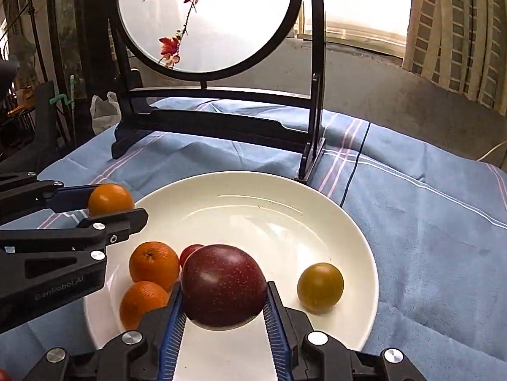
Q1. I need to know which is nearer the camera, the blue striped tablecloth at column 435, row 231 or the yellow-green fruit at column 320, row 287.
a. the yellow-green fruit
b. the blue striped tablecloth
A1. a.

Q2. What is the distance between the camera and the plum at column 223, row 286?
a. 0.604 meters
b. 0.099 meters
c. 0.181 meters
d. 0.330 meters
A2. b.

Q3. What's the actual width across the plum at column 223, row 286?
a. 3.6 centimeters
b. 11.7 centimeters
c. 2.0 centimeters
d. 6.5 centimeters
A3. a.

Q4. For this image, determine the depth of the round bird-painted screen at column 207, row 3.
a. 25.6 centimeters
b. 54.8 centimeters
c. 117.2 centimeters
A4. a.

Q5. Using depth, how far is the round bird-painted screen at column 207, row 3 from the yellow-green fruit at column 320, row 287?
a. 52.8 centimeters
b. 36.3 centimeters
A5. b.

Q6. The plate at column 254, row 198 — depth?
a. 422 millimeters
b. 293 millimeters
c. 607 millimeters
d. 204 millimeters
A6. b.

